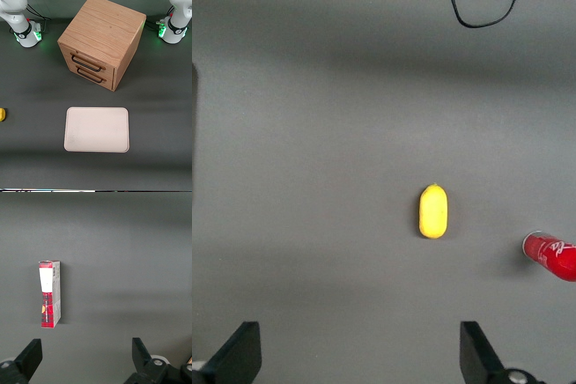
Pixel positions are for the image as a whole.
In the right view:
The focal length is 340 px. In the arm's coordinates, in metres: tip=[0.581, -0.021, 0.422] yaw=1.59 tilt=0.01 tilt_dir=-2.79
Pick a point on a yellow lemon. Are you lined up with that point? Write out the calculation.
Yellow lemon: at (433, 212)
Spot straight below the gripper: (374, 214)
Error right in the picture: about 0.094 m
Error up in the picture: about 0.008 m
Picture right, in the arm's axes = (cos(yaw), sin(yaw)) = (cos(1.59), sin(1.59)) = (-0.019, 1.000)
Picture up, in the arm's axes = (-sin(yaw), cos(yaw)) = (-1.000, -0.019)
Move = error right * picture right + error up * picture up = 0.094 * (-0.019, 1.000) + 0.008 * (-1.000, -0.019) = (-0.010, 0.094) m
Target = tip + move = (0.581, -0.021) + (-0.010, 0.094) = (0.571, 0.073) m
Length of the move = sqrt((-0.010)^2 + 0.094^2) = 0.095 m
Lined up (within 0.02 m)? 0.095 >= 0.02, so no
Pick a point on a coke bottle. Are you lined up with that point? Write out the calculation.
Coke bottle: at (567, 262)
Spot straight below the gripper: (374, 214)
Error right in the picture: about 0.264 m
Error up in the picture: about -0.055 m
Picture right, in the arm's axes = (cos(yaw), sin(yaw)) = (cos(1.59), sin(1.59)) = (-0.019, 1.000)
Picture up, in the arm's axes = (-sin(yaw), cos(yaw)) = (-1.000, -0.019)
Move = error right * picture right + error up * picture up = 0.264 * (-0.019, 1.000) + (-0.055) * (-1.000, -0.019) = (0.050, 0.265) m
Target = tip + move = (0.581, -0.021) + (0.050, 0.265) = (0.631, 0.244) m
Length of the move = sqrt(0.050^2 + 0.265^2) = 0.270 m
Lined up (within 0.02 m)? 0.270 >= 0.02, so no
